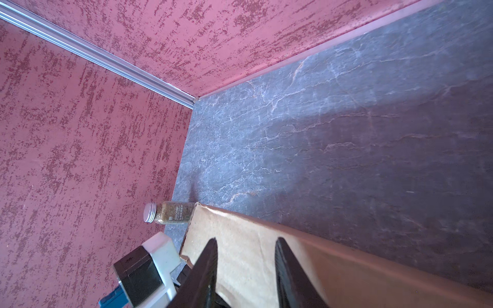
Do the gripper's fingertips sit more than 0.17 m away from the spice jar, measured in a straight line?
Yes
In which horizontal direction must the silver metal lid be translated to be centred in the frame?
Right
